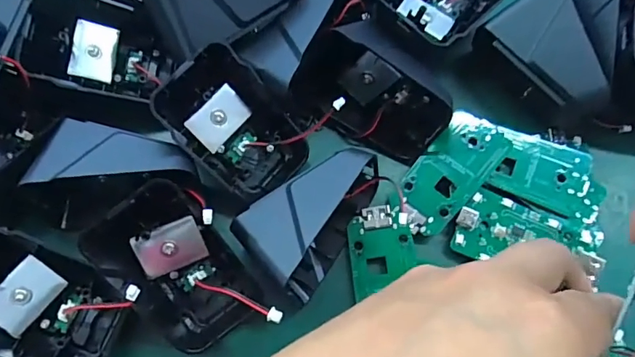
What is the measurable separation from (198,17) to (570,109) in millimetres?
175

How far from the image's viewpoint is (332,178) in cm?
19.5

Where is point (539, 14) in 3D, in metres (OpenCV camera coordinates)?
(0.104, -0.077, 0.223)

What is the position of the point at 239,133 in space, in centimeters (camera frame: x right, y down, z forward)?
(-3.7, -2.2, 22.6)

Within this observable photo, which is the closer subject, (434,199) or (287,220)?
(287,220)

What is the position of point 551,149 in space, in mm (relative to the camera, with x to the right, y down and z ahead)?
(112, -14, 227)

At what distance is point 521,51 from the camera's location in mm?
224

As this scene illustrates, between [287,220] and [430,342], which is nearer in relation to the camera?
[430,342]

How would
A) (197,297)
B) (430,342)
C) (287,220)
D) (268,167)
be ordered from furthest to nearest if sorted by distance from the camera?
(268,167)
(197,297)
(287,220)
(430,342)

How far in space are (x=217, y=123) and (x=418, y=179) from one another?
0.321ft

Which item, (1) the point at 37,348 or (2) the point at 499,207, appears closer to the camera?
(1) the point at 37,348

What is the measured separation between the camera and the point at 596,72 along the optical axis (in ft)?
0.697

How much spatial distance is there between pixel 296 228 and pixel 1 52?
0.139m

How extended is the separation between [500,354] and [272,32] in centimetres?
16.6

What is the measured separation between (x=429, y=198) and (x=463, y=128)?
38 millimetres

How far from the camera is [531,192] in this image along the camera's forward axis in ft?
0.734

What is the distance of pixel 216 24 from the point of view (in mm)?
209

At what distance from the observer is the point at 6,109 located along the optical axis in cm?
21.2

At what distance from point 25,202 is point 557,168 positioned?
25.0 cm

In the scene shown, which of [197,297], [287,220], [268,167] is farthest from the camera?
[268,167]

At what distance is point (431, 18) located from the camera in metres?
0.242

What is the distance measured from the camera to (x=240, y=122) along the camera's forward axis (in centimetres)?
22.3

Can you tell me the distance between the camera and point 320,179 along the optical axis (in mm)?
196
